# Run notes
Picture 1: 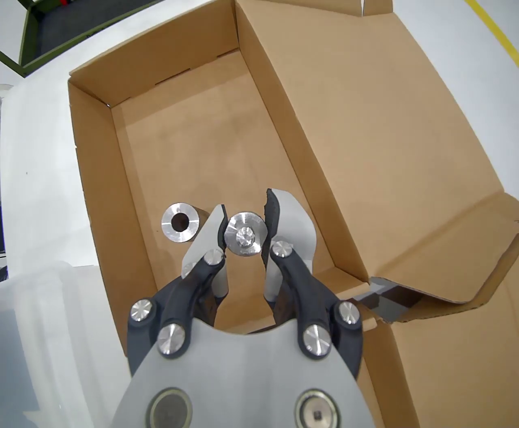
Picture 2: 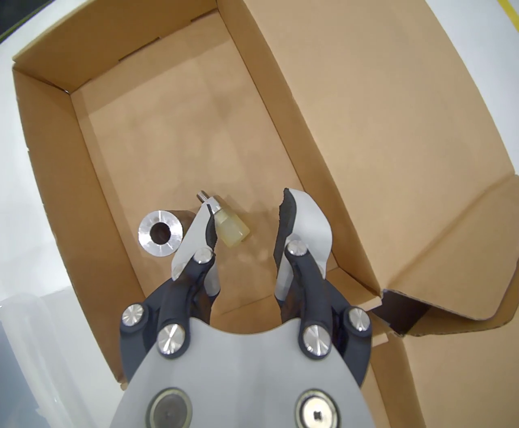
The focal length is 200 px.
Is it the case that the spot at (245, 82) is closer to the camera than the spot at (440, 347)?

No

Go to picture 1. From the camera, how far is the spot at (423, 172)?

19.7 cm

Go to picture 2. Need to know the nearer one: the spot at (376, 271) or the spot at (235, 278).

The spot at (376, 271)

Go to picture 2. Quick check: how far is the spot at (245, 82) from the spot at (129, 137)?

13.9 cm

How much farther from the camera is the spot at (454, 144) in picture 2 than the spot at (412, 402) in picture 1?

6.0 cm

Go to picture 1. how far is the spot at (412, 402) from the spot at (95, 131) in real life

40.3 cm

